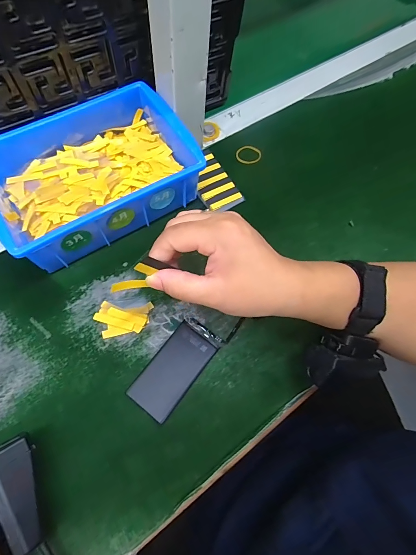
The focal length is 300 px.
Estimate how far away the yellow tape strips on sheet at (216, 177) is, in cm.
35.9
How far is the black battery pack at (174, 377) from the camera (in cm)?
27.2
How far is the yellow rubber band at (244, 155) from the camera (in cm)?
38.0
